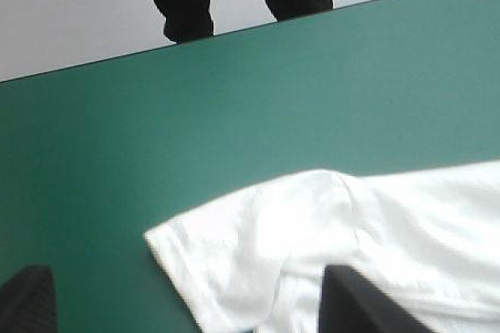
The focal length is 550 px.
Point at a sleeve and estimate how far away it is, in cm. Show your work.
Location: (224, 252)
Edge pixels: (178, 291), (348, 202)
Size in pixels = √((348 − 178)² + (291 − 202)²) = 192 px
True size ≈ 14.1 cm
Distance from the camera = focal length × true size ÷ size in pixels = 550 × 14.1 ÷ 192 = 40.4 cm
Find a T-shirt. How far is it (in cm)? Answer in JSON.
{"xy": [449, 239], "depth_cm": 38.8}
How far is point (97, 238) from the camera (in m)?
0.42
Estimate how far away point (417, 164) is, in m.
0.42
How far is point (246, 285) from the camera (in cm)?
38.4
